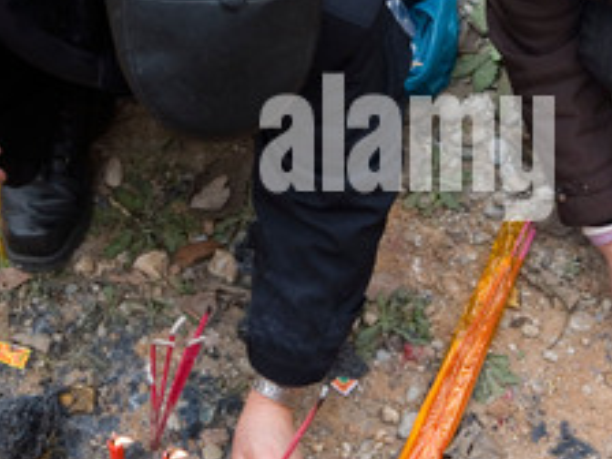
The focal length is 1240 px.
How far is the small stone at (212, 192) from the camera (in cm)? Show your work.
Opposite edges: (192, 209), (227, 175)
Real size ≈ 10.9 cm
Size in pixels = √((227 - 192)² + (209 - 175)²) = 49 px
Distance = focal length · real size / size in pixels = 1240 · 10.9 / 49 = 275.8 cm
